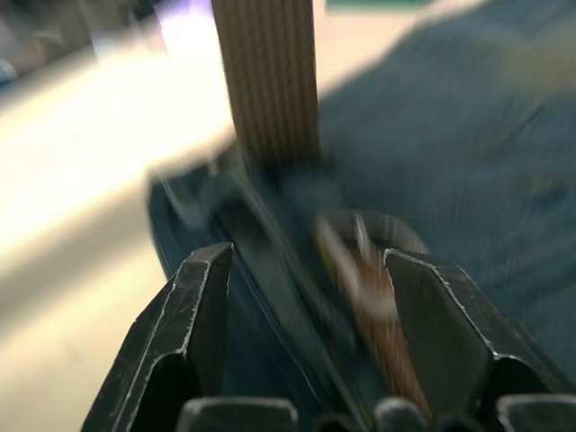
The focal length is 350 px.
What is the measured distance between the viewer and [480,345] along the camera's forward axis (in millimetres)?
61

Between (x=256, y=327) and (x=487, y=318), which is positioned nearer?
(x=487, y=318)

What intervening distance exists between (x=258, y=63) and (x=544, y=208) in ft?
0.556

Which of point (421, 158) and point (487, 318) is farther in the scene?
point (421, 158)

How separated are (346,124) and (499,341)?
0.245 m

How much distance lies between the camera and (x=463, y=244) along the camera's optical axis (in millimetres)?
178

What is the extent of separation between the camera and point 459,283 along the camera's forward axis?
2.88 inches

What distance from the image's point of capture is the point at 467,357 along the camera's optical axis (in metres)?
0.064

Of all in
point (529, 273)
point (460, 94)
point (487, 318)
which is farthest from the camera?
point (460, 94)

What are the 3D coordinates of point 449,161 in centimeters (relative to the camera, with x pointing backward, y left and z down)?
(-22.7, -10.3, -3.6)

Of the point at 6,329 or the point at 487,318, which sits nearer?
the point at 487,318

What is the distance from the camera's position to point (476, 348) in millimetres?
62

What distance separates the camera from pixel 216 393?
0.072 meters

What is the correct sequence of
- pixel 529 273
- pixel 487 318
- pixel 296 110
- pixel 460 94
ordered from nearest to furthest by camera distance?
pixel 487 318 < pixel 529 273 < pixel 296 110 < pixel 460 94

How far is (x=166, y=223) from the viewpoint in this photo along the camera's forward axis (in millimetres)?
219

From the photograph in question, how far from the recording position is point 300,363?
0.485ft

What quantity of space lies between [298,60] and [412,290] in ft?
0.517

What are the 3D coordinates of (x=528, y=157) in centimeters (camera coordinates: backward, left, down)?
(-20.9, -14.2, -3.5)

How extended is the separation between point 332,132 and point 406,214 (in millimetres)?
107

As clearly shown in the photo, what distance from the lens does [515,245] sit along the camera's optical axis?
0.170 m

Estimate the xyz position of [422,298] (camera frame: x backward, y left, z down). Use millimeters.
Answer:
(-82, -31, 19)

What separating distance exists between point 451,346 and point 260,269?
4.77 inches

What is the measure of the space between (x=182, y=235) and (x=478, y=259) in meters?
0.160
